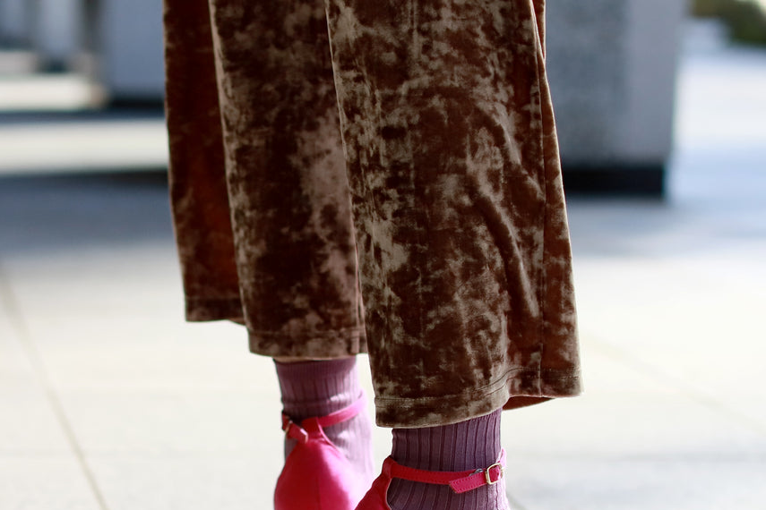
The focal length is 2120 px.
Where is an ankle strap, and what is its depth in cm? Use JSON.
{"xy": [448, 476], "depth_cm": 151.4}
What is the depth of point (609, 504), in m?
2.08
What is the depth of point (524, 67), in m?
1.44
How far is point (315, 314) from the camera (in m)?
1.65
